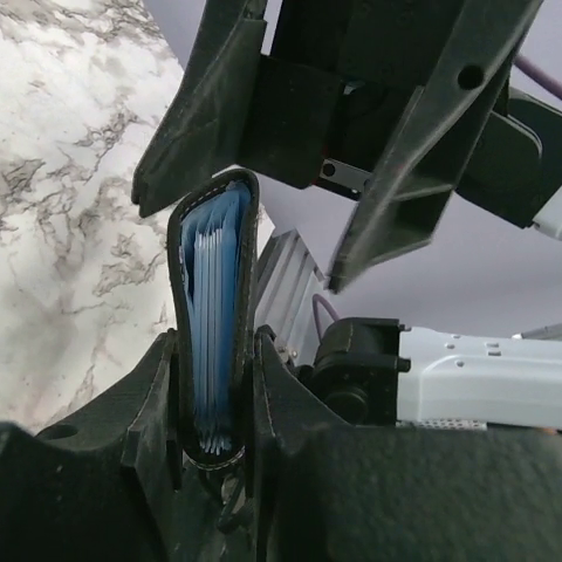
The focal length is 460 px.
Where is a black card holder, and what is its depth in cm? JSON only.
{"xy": [208, 457], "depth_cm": 12.1}
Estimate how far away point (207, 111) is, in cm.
17.2
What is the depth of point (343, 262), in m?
0.132
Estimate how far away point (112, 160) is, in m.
0.387
